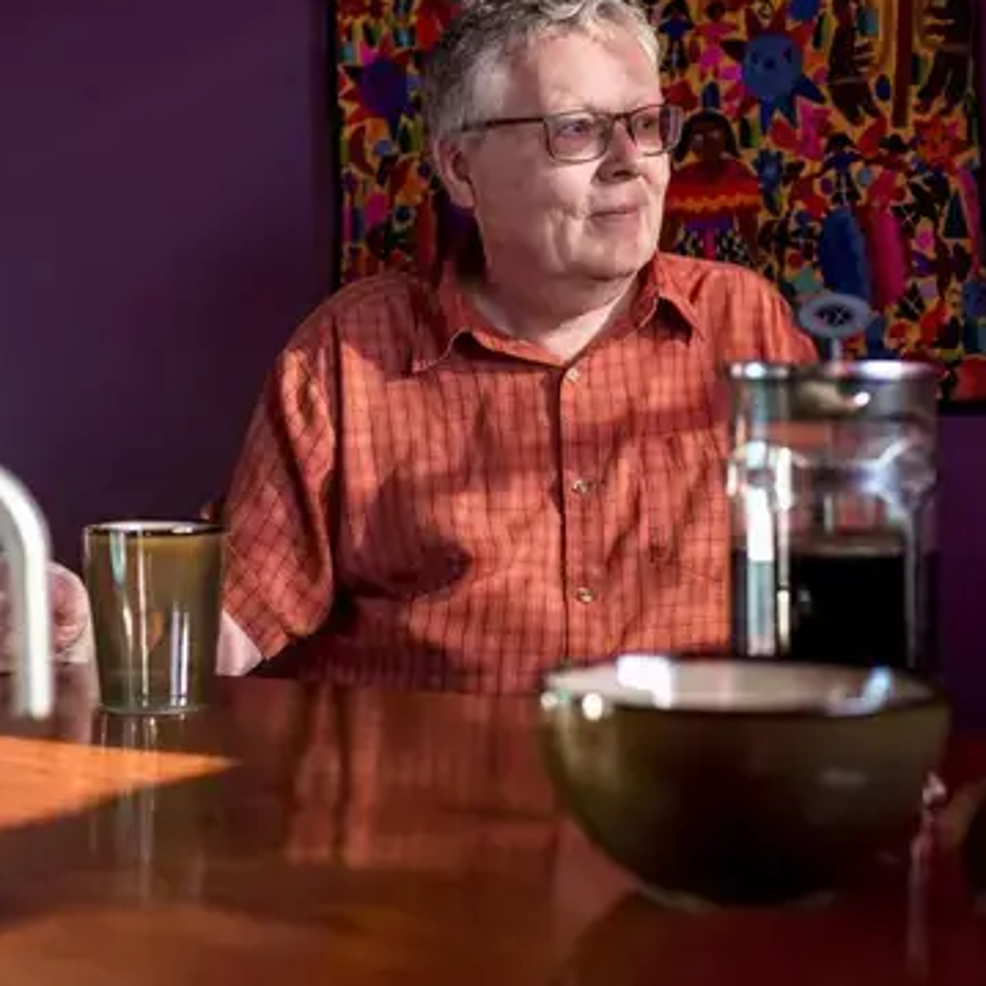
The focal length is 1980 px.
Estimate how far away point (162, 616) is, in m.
1.344
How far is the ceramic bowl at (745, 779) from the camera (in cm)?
79.0
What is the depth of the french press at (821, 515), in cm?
116.2
